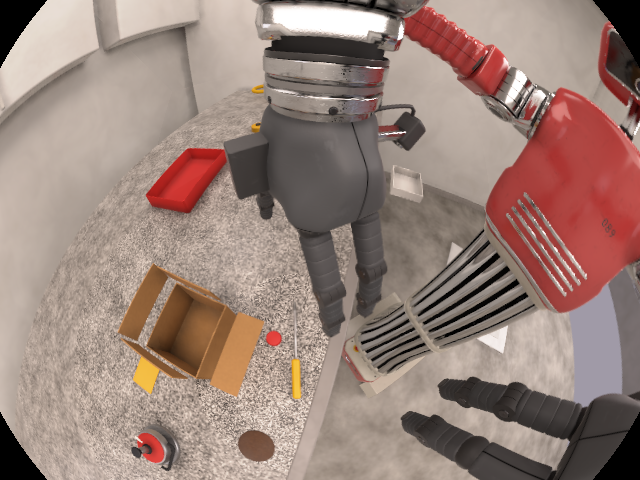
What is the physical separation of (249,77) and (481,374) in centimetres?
293.1

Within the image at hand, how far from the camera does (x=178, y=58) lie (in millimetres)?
1139

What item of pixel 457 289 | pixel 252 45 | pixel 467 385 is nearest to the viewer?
pixel 467 385

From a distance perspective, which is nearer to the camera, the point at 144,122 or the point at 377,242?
the point at 377,242

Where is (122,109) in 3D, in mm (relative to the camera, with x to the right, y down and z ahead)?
(-1417, -936, 905)

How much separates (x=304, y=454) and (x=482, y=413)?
1.66 meters

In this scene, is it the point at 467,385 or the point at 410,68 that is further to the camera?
the point at 410,68

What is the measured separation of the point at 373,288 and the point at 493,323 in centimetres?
48.7

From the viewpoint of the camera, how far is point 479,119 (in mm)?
1420

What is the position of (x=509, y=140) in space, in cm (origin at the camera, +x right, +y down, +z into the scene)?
(186.2, -97.8, 141.8)

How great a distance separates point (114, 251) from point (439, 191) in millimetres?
2736

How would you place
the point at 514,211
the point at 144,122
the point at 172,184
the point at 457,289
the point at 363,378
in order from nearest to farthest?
the point at 514,211 → the point at 457,289 → the point at 172,184 → the point at 363,378 → the point at 144,122

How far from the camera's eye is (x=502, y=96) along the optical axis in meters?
0.23

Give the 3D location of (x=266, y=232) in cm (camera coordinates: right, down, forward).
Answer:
(-15.4, -2.2, 61.6)

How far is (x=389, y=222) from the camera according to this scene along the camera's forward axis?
191.9cm

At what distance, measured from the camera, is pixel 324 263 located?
128 mm

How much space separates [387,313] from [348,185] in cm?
106.0

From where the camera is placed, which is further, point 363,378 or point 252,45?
point 252,45

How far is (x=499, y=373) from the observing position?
1.12m

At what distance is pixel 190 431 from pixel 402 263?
170.0cm

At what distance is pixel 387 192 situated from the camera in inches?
85.00

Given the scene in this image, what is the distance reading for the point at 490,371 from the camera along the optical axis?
3.750 feet

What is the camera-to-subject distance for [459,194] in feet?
7.03
